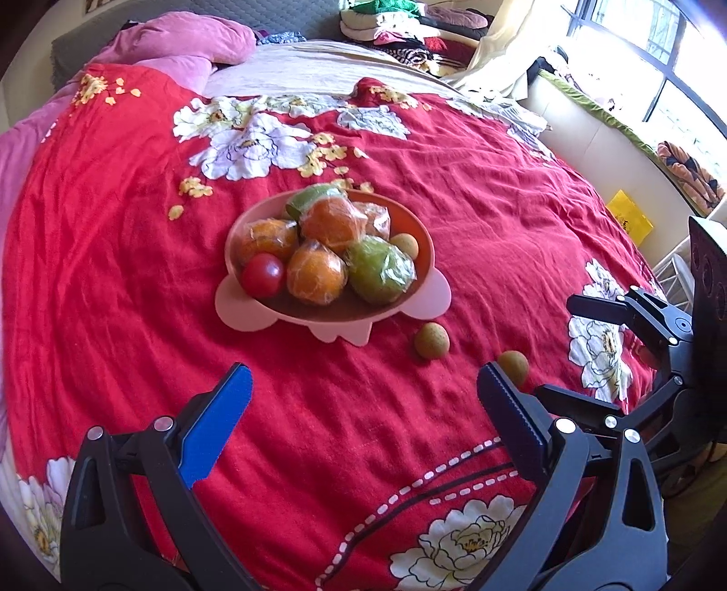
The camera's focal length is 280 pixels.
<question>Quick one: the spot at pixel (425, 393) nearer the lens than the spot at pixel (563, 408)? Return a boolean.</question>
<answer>False</answer>
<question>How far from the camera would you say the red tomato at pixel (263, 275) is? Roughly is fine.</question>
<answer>17 centimeters.</answer>
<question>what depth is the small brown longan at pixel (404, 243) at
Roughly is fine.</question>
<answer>21 centimeters.</answer>
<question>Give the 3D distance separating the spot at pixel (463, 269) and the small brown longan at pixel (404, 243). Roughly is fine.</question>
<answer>5 centimeters.</answer>
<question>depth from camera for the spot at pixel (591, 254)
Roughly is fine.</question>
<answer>29 centimeters.</answer>
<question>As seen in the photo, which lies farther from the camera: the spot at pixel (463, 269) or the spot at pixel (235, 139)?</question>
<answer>The spot at pixel (235, 139).</answer>
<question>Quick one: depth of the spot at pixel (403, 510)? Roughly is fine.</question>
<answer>12 centimeters.</answer>
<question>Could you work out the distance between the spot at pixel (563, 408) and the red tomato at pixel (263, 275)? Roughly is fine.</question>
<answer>19 centimeters.</answer>
